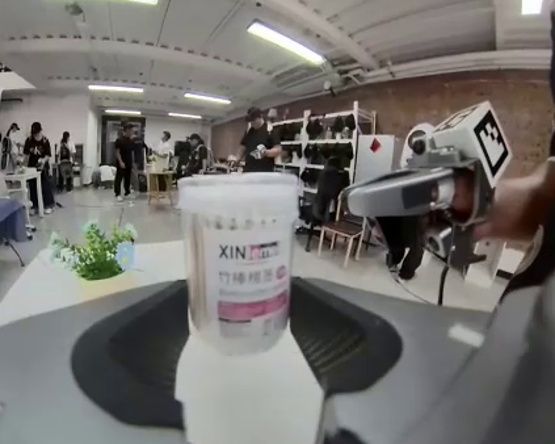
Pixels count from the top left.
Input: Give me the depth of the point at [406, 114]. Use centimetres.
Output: Around 262.6 centimetres.
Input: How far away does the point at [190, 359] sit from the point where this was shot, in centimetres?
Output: That's 27.9 centimetres.
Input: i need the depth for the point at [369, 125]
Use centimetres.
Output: Its depth is about 302.5 centimetres.
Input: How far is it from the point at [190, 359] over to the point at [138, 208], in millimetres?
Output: Roughly 3796 millimetres in a straight line.
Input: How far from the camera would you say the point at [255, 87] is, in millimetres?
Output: Approximately 3906 millimetres.
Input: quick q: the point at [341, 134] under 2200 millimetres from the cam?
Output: No.
